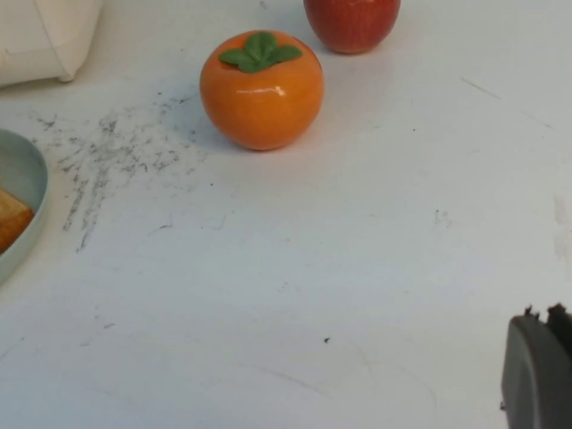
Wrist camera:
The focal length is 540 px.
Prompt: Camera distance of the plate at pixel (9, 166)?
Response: around 374mm

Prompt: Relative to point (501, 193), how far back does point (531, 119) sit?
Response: around 54mm

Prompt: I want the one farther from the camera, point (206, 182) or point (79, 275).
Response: point (206, 182)

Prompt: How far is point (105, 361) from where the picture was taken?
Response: around 261mm

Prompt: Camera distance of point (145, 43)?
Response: around 512mm

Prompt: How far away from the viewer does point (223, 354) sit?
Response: around 257mm

